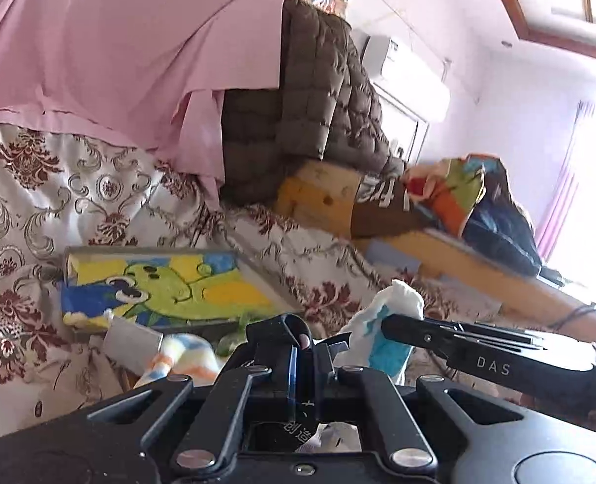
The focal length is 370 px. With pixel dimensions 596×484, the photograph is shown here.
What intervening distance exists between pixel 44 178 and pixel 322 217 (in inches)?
25.77

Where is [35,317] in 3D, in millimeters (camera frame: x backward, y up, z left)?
(-379, -91, 339)

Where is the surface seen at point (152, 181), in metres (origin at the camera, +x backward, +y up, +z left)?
(-0.772, 0.139, 0.324)

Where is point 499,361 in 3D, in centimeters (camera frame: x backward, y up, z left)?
(-16.4, -6.1, -10.5)

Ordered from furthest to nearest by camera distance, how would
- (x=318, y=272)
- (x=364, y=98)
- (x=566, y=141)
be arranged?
(x=566, y=141) → (x=364, y=98) → (x=318, y=272)

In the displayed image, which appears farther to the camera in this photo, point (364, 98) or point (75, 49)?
point (364, 98)

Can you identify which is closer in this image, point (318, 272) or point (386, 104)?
point (318, 272)

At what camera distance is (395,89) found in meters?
1.87

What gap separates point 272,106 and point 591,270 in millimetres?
2548

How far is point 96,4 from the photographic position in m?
0.82

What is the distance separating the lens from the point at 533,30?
2.10 meters

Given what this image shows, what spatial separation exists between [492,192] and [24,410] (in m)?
0.99

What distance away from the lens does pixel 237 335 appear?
452 mm

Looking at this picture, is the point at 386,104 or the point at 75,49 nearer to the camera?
the point at 75,49

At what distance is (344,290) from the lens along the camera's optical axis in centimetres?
67.3

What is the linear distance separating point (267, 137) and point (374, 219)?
0.40 m

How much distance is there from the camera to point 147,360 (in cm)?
32.5

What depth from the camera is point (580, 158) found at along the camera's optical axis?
2221mm

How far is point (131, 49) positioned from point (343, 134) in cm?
72.6

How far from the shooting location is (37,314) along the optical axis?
38.5cm

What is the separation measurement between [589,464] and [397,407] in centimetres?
4.6

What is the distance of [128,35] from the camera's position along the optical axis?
0.93 m

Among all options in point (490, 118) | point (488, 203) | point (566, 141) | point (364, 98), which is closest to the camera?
point (488, 203)
